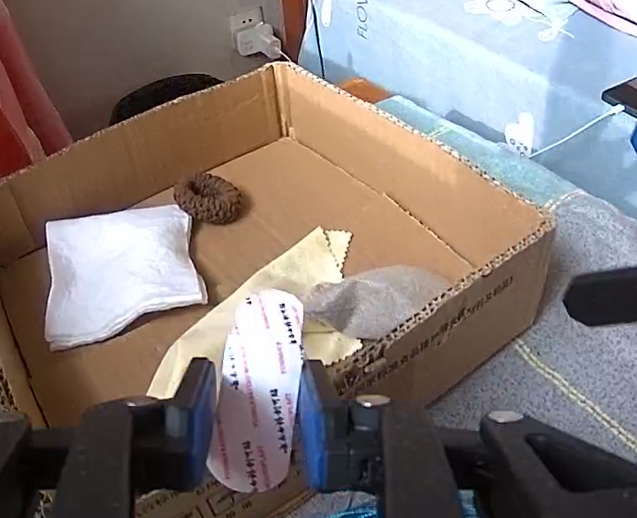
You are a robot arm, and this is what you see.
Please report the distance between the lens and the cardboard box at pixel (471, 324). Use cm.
~26.5 cm
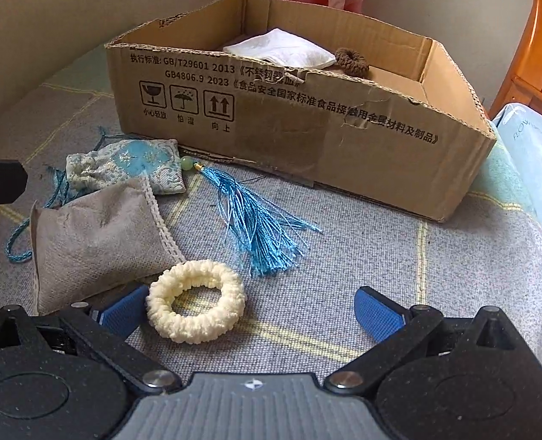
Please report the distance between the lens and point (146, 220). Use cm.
~15.9 cm
